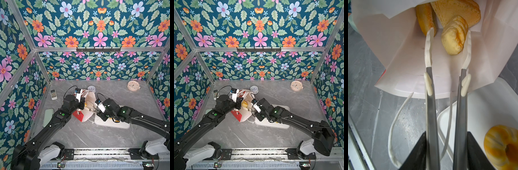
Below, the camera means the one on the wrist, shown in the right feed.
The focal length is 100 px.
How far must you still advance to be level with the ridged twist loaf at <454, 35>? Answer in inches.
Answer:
I'd say 6.2 inches.
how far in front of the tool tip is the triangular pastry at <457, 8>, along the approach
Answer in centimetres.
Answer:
About 21.1 centimetres, forward only.
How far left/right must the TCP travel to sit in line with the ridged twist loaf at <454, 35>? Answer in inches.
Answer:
Should be 0.8 inches to the right.
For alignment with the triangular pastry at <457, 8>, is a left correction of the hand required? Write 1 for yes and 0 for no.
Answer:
0
